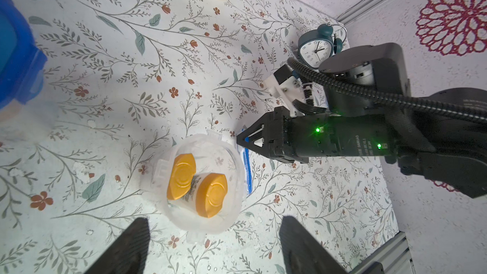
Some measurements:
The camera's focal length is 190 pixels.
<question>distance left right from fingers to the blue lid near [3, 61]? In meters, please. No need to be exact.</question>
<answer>0.13 left</answer>
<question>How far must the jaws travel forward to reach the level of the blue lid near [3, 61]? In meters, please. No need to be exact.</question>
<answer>0.05</answer>
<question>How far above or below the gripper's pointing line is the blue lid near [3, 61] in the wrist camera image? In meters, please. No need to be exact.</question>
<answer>0.07 up</answer>
